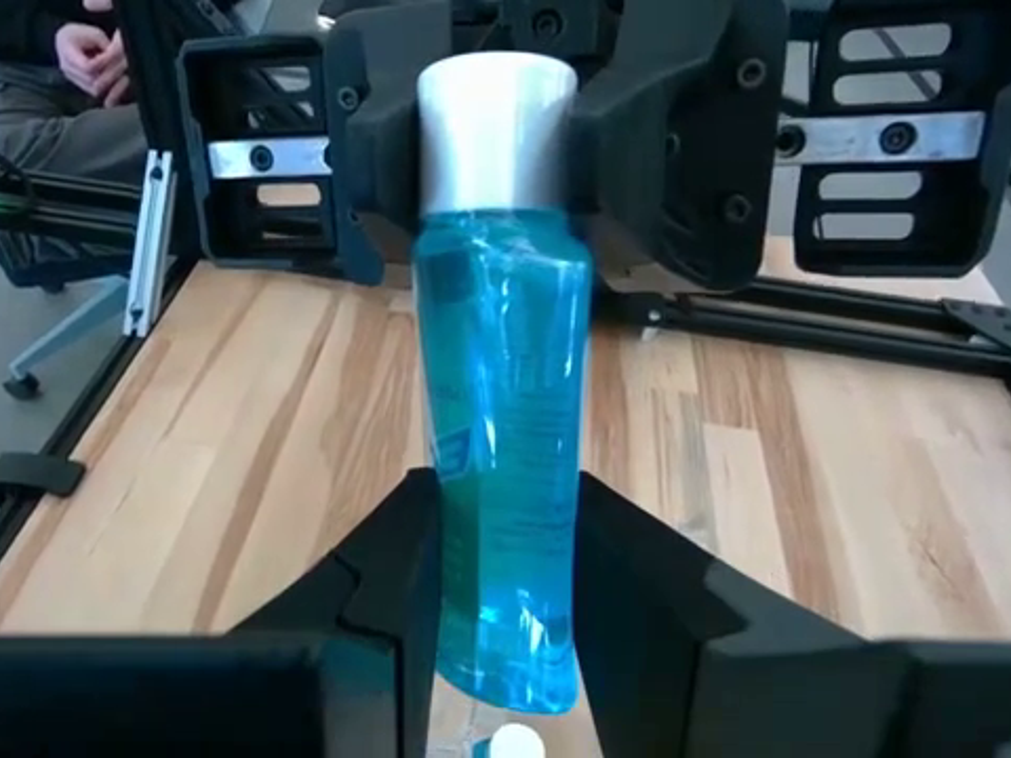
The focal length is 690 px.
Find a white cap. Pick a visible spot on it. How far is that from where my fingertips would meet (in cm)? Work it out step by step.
Where the fingertips would meet: at (503, 497), depth ≈ 10.9 cm
White cap: at (493, 95), depth ≈ 9.0 cm
Ahead = object depth - fingertip depth = 9.0 - 10.9 = -1.9 cm
Right of the fingertips ≈ -0.3 cm
Down from the fingertips ≈ -5.6 cm
Total distance = √(ahead² + right² + down²) = √((-1.9)² + (-0.3)² + (-5.6)²) = 5.9 cm
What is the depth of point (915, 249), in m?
0.14
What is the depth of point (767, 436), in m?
0.52
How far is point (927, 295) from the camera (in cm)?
63.5
